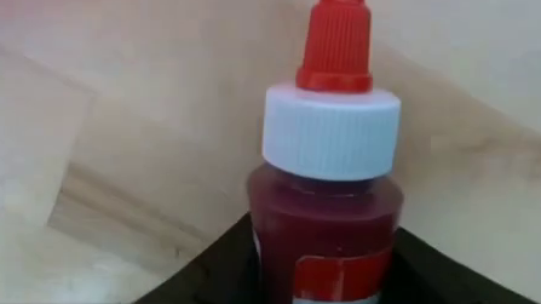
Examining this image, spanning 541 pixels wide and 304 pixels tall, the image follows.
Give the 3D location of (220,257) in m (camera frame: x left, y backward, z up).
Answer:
(0.010, -0.076, -0.020)

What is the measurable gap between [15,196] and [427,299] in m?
0.105

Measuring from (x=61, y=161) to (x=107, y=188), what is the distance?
14 mm

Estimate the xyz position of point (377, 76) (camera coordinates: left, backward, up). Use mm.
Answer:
(-26, -96, 18)

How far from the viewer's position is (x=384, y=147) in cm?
7.3

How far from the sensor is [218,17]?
9.3 centimetres

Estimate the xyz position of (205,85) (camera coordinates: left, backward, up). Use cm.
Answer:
(1.6, -9.8, 1.6)

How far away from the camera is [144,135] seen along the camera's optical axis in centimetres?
10.1

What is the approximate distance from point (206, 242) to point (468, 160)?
0.243 feet

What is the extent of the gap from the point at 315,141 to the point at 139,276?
0.073 metres

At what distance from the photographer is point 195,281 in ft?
0.218

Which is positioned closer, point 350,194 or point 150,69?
point 350,194

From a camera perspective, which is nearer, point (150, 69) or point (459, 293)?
point (459, 293)

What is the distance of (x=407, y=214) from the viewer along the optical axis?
106 millimetres

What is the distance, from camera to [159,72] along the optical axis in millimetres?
97

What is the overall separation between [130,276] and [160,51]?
6.4 cm

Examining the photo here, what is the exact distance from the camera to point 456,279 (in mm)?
67

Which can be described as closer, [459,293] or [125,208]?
[459,293]

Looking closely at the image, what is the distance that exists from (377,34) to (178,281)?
7.0 cm

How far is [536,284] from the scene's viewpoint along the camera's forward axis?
0.112m

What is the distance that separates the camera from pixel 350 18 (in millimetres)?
69
